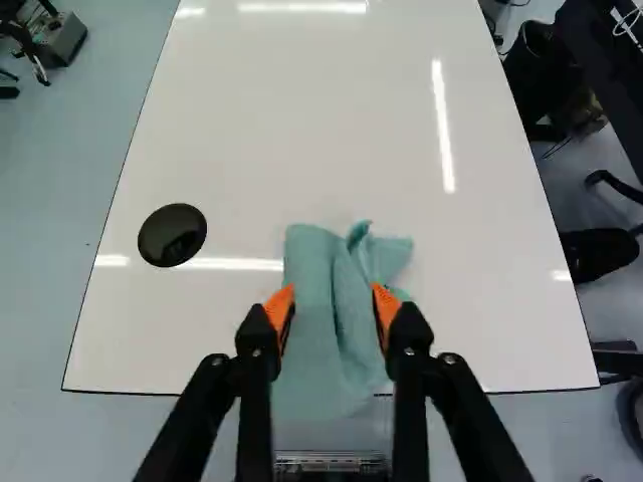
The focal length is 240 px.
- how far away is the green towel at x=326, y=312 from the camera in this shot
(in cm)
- 23.5 centimetres
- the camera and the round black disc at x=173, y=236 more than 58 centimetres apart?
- no
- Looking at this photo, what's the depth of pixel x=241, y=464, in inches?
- 3.1 inches
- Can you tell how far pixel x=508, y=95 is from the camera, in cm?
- 38.0 centimetres
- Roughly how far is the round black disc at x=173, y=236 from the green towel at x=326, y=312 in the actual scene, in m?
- 0.225 metres
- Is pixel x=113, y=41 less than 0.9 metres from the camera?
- no
